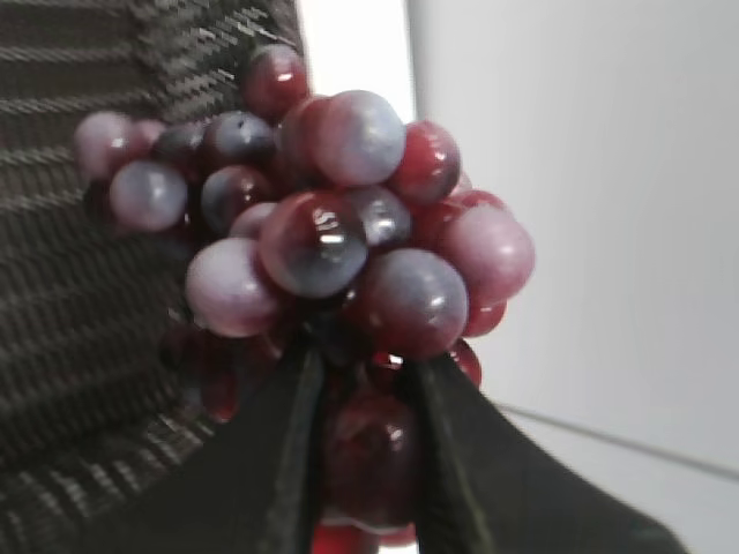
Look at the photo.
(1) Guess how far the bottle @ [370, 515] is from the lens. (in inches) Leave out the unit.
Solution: not in frame
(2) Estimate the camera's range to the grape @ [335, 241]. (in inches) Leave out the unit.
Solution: 3.8
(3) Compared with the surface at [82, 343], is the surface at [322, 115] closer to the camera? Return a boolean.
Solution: true
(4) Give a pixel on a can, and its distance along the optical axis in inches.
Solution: can't see any can
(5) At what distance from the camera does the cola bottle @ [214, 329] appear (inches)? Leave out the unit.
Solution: not in view
